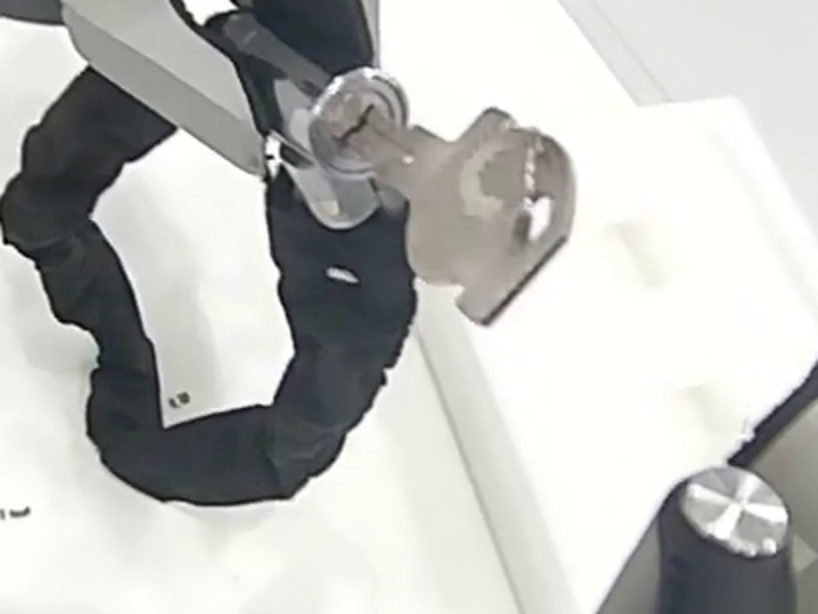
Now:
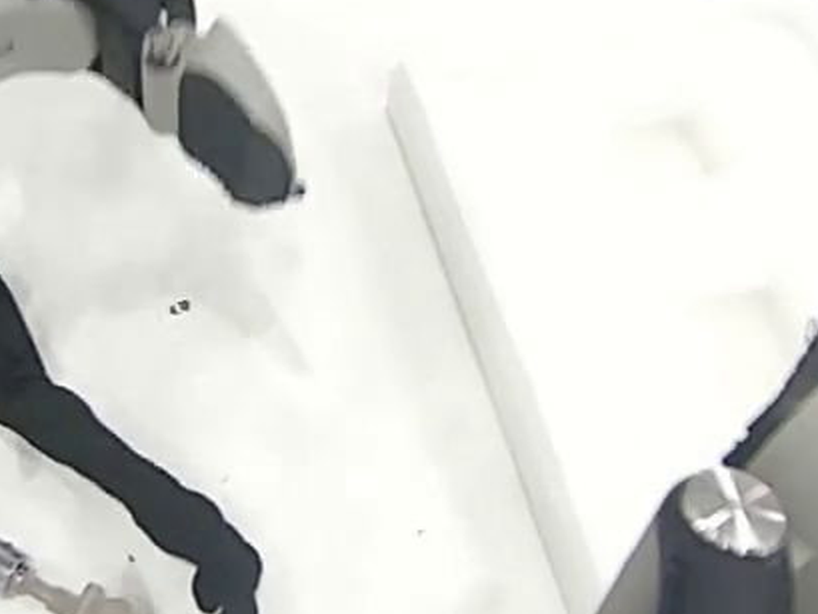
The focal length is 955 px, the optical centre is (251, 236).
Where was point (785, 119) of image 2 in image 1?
[714, 230]
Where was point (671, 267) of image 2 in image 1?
[629, 366]
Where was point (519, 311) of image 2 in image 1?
[511, 410]
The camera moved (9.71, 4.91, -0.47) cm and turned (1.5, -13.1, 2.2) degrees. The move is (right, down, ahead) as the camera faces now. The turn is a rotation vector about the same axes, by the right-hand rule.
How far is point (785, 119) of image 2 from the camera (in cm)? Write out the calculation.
Same point in image 1: (714, 230)
Lens distortion: too large to triangulate
Estimated depth ~ 40.7 cm
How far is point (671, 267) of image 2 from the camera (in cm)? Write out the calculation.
Same point in image 1: (629, 366)
Lens distortion: small
Without the rotation = (629, 366) rotated by (-1.5, 13.1, -2.2) degrees = (921, 389)
Parallax in x = 921 - 671 = 250 px
Pixels from centre = 921 - 251 = 670 px
Depth = (focal length * move right - pixels from centre * move ahead) / parallax = (955 * 9.71 - 670 * (-0.47)) / 250 = (9273.05 - (-314.9)) / 250 = 9587.95 / 250 = 38.4 cm
